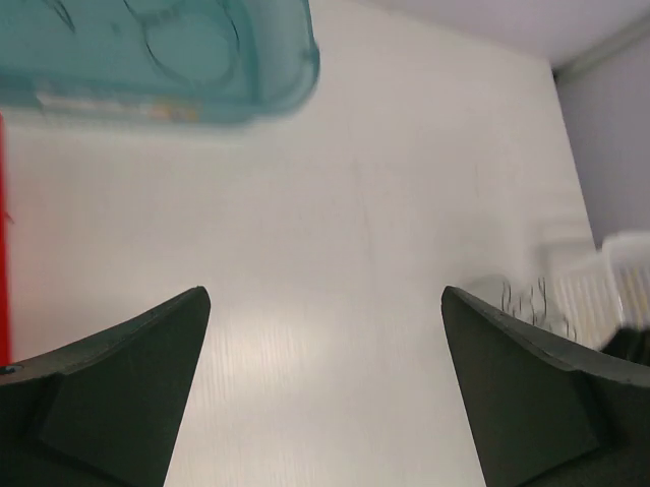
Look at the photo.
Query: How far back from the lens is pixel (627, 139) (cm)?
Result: Close to 74.4 cm.
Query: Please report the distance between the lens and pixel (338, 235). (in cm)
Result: 47.0 cm or so.
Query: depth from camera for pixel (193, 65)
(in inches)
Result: It's 17.0 in away.
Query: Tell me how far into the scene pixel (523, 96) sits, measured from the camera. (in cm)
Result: Depth: 72.7 cm.
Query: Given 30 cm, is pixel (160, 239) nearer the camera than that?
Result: No
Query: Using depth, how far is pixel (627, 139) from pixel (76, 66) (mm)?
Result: About 884 mm apart.
